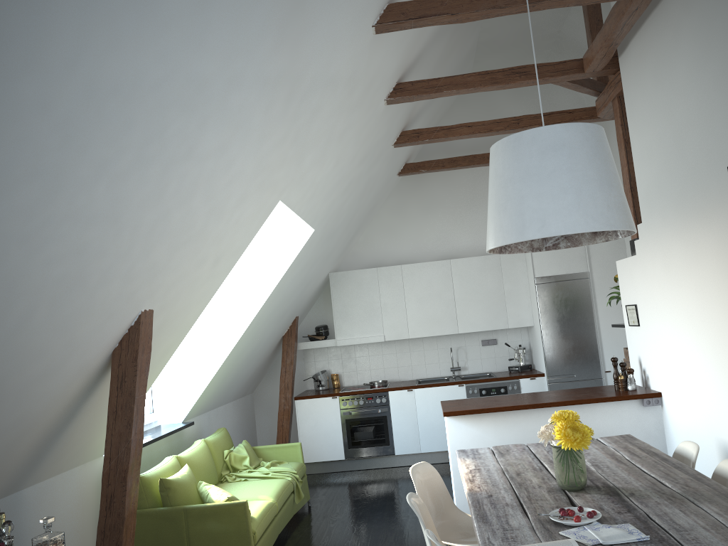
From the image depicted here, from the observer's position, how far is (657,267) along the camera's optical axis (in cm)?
466

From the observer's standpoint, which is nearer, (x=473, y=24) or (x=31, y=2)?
(x=31, y=2)

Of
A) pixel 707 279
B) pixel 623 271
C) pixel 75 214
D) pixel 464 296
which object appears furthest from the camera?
pixel 464 296

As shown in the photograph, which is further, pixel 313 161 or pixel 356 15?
pixel 313 161

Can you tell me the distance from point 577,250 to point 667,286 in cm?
280

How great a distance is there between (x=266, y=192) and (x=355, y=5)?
1255 millimetres

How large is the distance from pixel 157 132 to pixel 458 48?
4.79m

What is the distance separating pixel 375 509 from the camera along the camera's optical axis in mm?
5723

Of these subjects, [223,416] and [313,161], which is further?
[223,416]

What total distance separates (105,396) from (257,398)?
4597 mm

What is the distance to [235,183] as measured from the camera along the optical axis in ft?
11.6

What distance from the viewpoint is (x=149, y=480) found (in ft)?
14.0

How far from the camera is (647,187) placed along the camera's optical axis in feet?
15.3

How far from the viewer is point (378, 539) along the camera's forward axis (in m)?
4.91

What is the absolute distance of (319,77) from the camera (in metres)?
3.66

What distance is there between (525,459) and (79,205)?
2759 millimetres

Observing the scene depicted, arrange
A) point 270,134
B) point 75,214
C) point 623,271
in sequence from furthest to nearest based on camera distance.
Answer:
point 623,271, point 270,134, point 75,214

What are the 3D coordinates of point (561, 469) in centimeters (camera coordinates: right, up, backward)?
(93, -92, -295)

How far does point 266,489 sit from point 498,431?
1895 mm

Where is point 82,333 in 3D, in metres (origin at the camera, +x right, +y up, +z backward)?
(-1.33, -0.28, -2.98)

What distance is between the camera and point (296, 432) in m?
8.16

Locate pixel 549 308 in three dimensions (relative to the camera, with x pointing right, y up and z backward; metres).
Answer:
(2.12, -0.41, -7.22)

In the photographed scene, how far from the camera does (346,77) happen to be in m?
4.08
